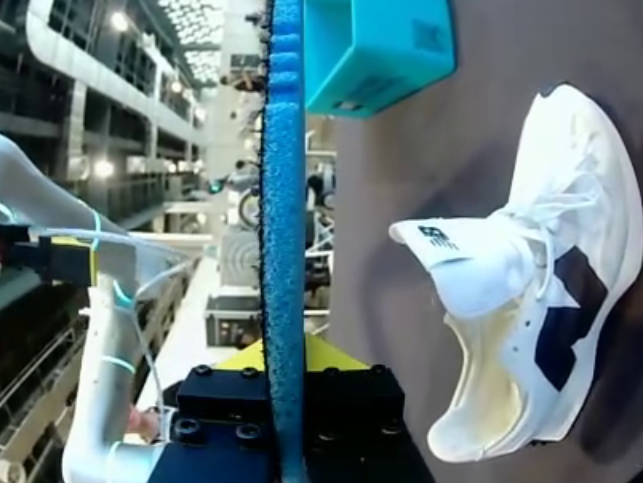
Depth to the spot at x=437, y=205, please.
about 44.6 cm
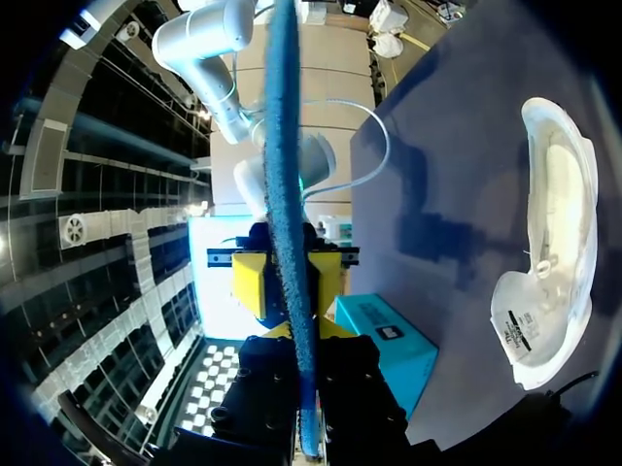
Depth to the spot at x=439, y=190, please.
about 34.2 cm
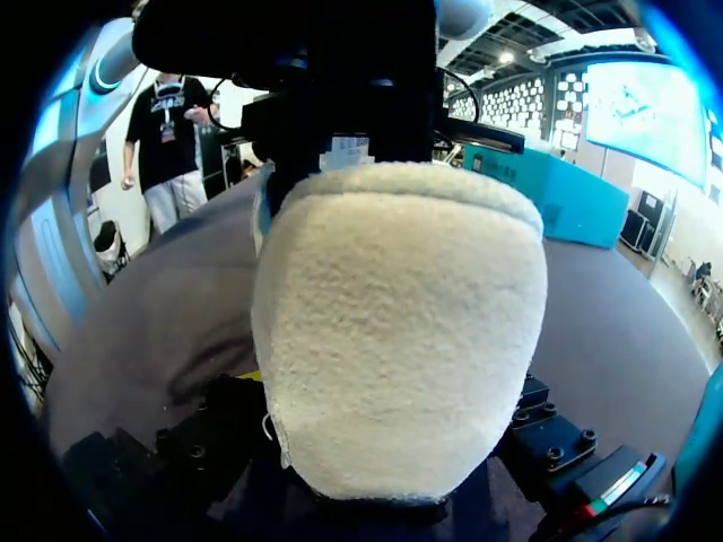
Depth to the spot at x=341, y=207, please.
about 4.4 cm
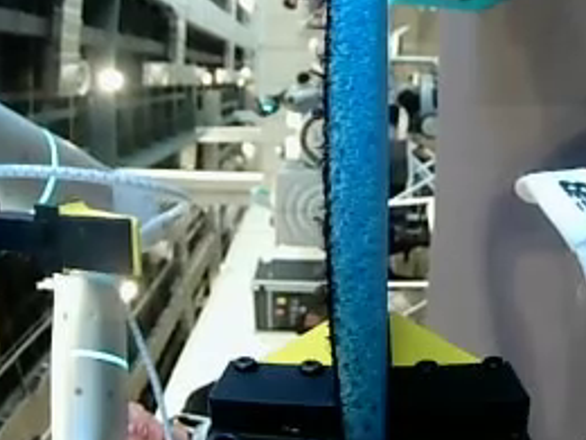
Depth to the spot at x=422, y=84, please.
about 330.1 cm
